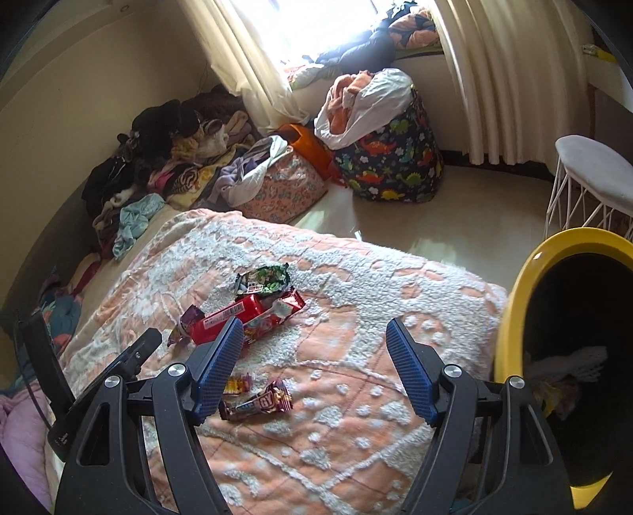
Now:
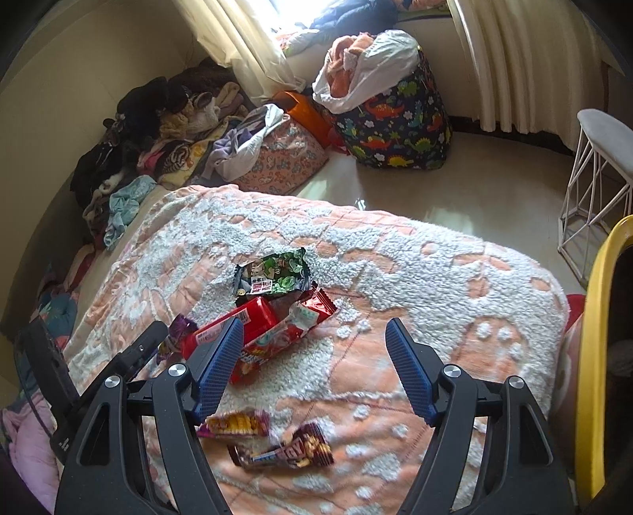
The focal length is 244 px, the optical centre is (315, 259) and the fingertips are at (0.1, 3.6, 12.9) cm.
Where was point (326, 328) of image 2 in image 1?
[298, 318]
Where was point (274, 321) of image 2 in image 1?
[261, 311]
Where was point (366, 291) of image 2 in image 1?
[328, 294]
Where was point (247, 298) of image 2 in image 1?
[244, 296]
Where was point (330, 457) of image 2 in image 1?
[291, 404]
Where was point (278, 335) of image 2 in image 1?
[263, 321]
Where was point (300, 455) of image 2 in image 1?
[270, 405]
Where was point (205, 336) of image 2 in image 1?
[210, 321]
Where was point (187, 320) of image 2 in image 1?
[197, 310]
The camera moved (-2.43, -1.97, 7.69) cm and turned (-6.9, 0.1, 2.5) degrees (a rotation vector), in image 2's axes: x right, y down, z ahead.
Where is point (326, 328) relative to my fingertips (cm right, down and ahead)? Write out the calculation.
Same point in image 1: (298, 318)
Lens distortion: small
With the camera's turn undone = (298, 318) rotated by (6.9, -0.1, -2.5) degrees = (300, 288)
Disparity in y = 288 − 328 = -40 px
Pixels from centre = 288 − 259 = 29 px
Depth = (focal length × move down − pixels from centre × move ahead) / disparity = (244 × (-1.97) − 29 × 7.69) / (-40) = (-480.68 − 223.01) / (-40) = -703.69 / (-40) = 17.6 cm
Right of the camera = (x − centre x) × depth / focal length = (326 − 315) × 17.6 / 244 = 0.8 cm
Down from the camera = (y − centre y) × depth / focal length = (328 − 259) × 17.6 / 244 = 5.0 cm
From the fingertips = (right, down, depth) − fingertips = (0.8, 5.0, 17.6) − (0.1, 3.6, 12.9) = (0.7, 1.4, 4.7) cm
Between the fingers? no
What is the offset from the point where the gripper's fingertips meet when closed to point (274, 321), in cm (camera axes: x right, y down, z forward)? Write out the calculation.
Same point in image 1: (261, 311)
Lens distortion: small
With the camera's turn undone = (261, 311) rotated by (6.9, -0.1, -2.5) degrees = (263, 283)
Disparity in y = 283 − 321 = -38 px
Pixels from centre = 283 − 259 = 24 px
Depth = (focal length × move down − pixels from centre × move ahead) / disparity = (244 × (-1.97) − 24 × 7.69) / (-38) = (-480.68 − 184.56) / (-38) = -665.24 / (-38) = 17.5 cm
Right of the camera ≈ -3.0 cm
Down from the camera ≈ 4.6 cm
From the fingertips = (right, down, depth) − fingertips = (-3.0, 4.6, 17.5) − (0.1, 3.6, 12.9) = (-3.1, 1.0, 4.6) cm
Between the fingers? no
